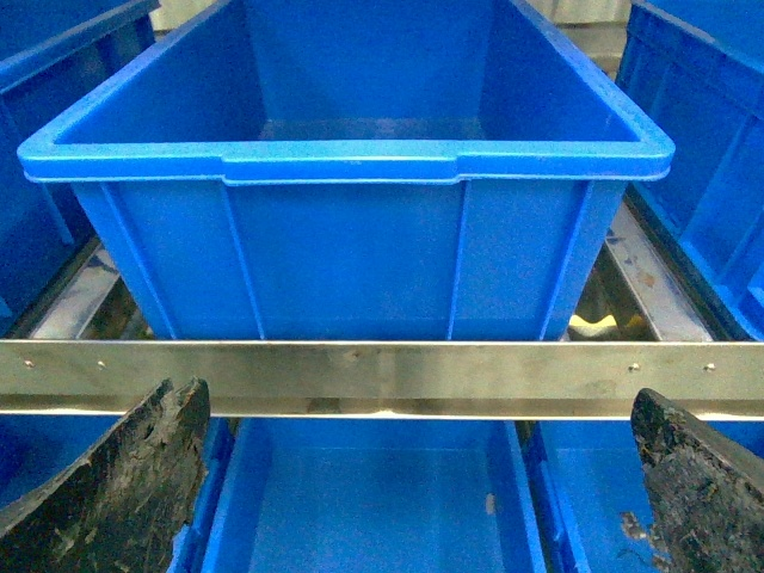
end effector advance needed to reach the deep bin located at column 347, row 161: 6in
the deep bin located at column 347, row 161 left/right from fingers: Left 1in
